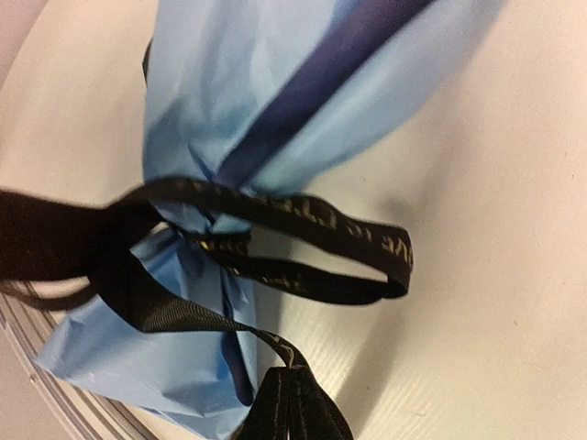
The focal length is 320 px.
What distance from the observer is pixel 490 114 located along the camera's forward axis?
0.484 ft

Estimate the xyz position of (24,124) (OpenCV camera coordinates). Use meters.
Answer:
(-0.356, -0.131, 0.311)

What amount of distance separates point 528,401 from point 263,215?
0.18m

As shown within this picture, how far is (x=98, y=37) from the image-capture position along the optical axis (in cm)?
26.9

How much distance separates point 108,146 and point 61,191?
0.08 m

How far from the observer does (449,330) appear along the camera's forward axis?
0.15 m

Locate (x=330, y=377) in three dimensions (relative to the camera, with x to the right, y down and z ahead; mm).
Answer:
(25, 89, 164)

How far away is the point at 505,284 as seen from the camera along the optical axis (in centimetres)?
13.9

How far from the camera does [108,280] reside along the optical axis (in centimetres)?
10.0

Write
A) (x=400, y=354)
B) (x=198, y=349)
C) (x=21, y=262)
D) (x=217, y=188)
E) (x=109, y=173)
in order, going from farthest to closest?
(x=109, y=173)
(x=400, y=354)
(x=198, y=349)
(x=217, y=188)
(x=21, y=262)

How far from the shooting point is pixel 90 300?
129mm

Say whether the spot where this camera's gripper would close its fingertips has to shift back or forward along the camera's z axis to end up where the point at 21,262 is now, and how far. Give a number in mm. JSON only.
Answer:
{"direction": "back", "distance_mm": 31}

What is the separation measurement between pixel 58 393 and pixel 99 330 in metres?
0.21

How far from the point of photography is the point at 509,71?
0.473 feet

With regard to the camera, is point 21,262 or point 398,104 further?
point 398,104

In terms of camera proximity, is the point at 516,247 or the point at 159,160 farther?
the point at 516,247

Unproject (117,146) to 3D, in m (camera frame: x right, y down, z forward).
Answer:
(-0.141, -0.062, 0.233)

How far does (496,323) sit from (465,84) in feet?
0.45

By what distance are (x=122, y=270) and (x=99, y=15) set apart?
1.175 ft

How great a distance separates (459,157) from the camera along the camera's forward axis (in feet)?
0.50

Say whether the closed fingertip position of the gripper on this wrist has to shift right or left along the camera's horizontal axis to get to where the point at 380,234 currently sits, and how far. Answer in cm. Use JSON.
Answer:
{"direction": "right", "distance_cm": 3.6}

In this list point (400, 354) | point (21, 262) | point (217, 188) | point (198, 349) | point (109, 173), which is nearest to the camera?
point (21, 262)

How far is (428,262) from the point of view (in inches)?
6.05

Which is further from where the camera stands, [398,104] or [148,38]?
[148,38]

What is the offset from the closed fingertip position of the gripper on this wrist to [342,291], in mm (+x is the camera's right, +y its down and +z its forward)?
(22, -20, 40)

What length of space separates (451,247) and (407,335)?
5.3cm

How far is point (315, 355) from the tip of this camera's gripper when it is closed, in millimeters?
79
